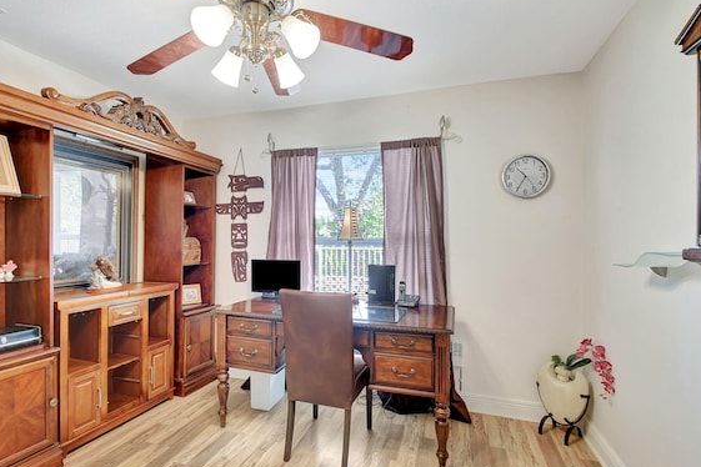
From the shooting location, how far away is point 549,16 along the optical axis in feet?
6.81

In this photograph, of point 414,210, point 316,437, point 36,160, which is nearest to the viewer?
point 36,160

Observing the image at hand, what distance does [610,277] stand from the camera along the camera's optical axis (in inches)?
92.1

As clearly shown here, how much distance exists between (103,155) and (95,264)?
875 mm

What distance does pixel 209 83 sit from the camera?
2.86m

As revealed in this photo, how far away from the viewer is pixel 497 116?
2.92 metres

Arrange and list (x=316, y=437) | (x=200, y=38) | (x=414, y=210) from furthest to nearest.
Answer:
(x=414, y=210)
(x=316, y=437)
(x=200, y=38)

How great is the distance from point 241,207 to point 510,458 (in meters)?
2.87

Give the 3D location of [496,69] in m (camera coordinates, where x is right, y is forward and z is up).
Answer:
(1.05, 2.71, 1.19)

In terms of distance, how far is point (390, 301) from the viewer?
290 centimetres

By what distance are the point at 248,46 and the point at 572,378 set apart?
2.79 meters

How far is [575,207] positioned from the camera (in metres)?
2.79

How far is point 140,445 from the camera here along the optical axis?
234 centimetres

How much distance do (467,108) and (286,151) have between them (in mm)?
1585

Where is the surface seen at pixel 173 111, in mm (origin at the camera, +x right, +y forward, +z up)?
(-1770, 3563, 1214)

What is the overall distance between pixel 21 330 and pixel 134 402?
40.0 inches

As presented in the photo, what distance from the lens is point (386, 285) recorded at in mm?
2917

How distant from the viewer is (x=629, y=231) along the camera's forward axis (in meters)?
2.09

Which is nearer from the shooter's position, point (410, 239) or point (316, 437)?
point (316, 437)

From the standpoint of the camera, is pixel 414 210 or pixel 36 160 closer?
pixel 36 160

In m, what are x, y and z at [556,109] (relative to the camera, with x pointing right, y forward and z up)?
(1.52, 2.81, 0.92)

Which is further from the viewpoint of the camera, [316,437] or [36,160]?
[316,437]

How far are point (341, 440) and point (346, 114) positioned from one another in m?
2.57
